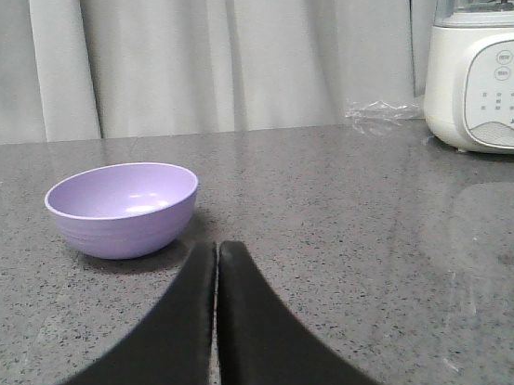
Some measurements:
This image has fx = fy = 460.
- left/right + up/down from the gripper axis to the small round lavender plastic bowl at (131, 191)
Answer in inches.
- You'd move 3.3 in to the left and 5.0 in down.
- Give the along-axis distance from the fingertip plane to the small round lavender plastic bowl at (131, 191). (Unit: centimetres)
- 32.6 cm ahead.
